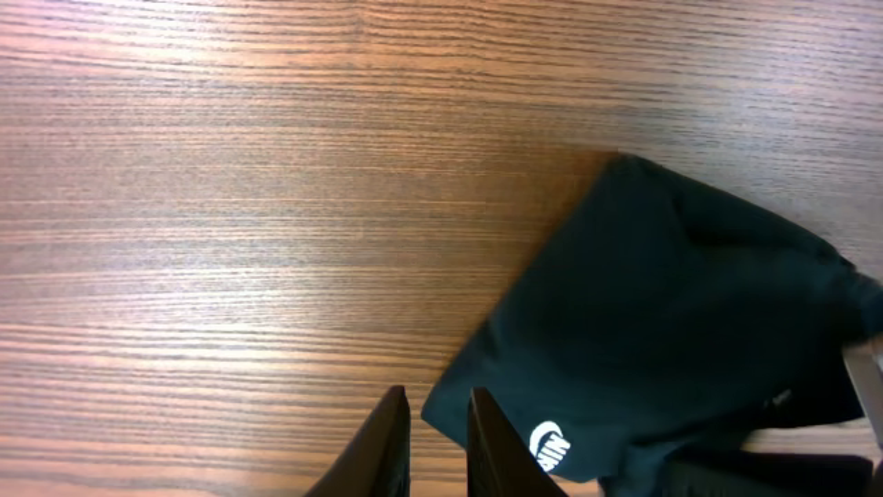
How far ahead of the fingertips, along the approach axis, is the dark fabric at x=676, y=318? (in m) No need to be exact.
0.09 meters forward.
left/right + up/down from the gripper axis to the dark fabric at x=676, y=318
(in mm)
You'd move 103 millimeters right and 40 millimeters down.
